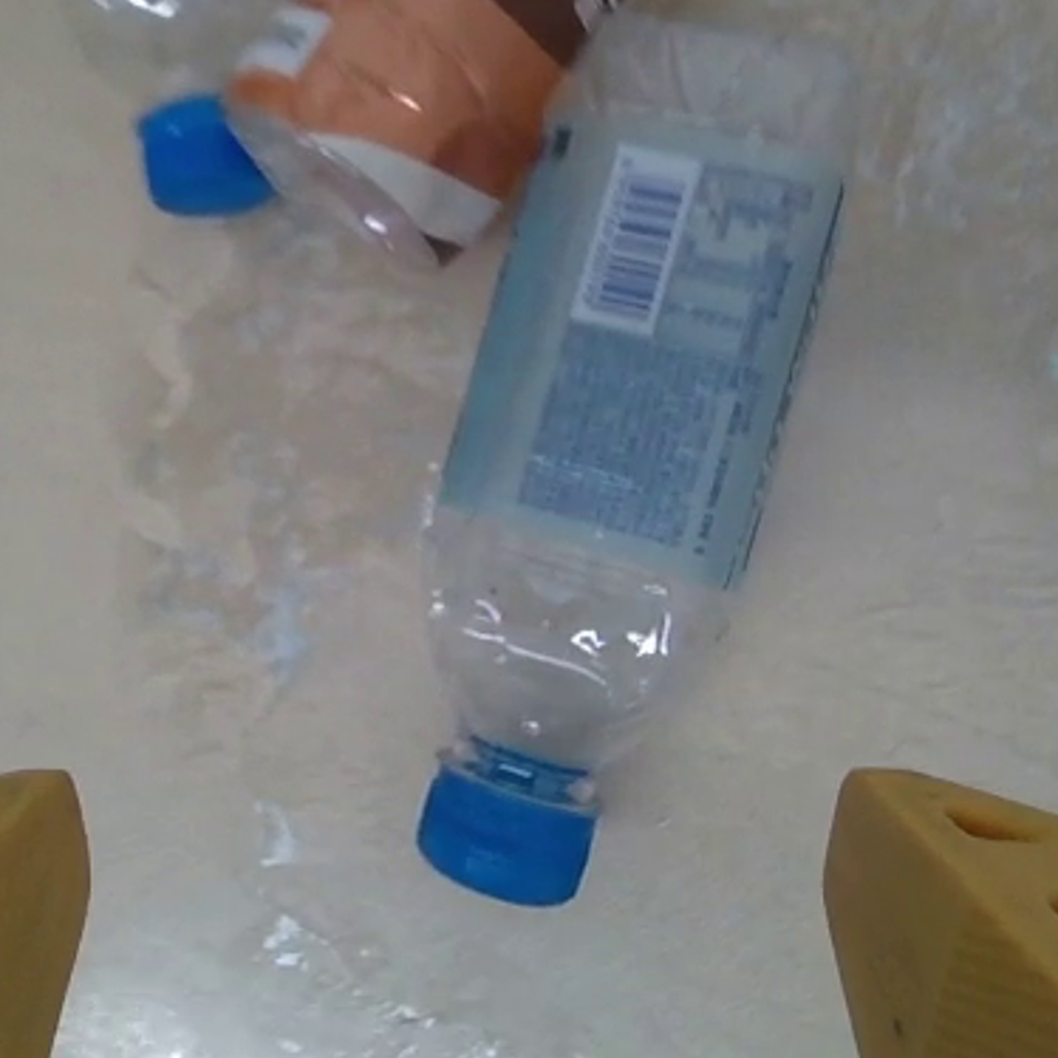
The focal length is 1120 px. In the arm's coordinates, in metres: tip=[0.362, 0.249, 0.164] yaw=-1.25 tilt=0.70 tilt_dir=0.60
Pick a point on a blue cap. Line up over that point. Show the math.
Blue cap: pixel (202, 171)
Going straight down, the gripper lands at: (597, 735)
Error right in the picture ≈ -0.085 m
Error up in the picture ≈ 0.117 m
Picture right, in the arm's axes = (cos(yaw), sin(yaw)) = (cos(-1.25), sin(-1.25)) = (0.315, -0.949)
Picture up, in the arm's axes = (-sin(yaw), cos(yaw)) = (0.949, 0.315)
Move = error right · picture right + error up · picture up = -0.085 · (0.315, -0.949) + 0.117 · (0.949, 0.315) = (0.084, 0.118) m
New position = tip + move = (0.362, 0.249) + (0.084, 0.118) = (0.446, 0.367) m
Length of the move = √(0.084² + 0.118²) = 0.145 m
Lined up already (within 0.02 m)? 0.145 ≥ 0.02, so no
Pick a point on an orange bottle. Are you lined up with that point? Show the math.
Orange bottle: pixel (388, 100)
Going straight down, the gripper lands at: (597, 735)
Error right in the picture ≈ -0.033 m
Error up in the picture ≈ 0.112 m
Picture right, in the arm's axes = (cos(yaw), sin(yaw)) = (cos(-1.25), sin(-1.25)) = (0.315, -0.949)
Picture up, in the arm's axes = (-sin(yaw), cos(yaw)) = (0.949, 0.315)
Move = error right · picture right + error up · picture up = -0.033 · (0.315, -0.949) + 0.112 · (0.949, 0.315) = (0.096, 0.067) m
New position = tip + move = (0.362, 0.249) + (0.096, 0.067) = (0.458, 0.316) m
Length of the move = √(0.096² + 0.067²) = 0.117 m
Lined up (within 0.02 m)? 0.117 ≥ 0.02, so no
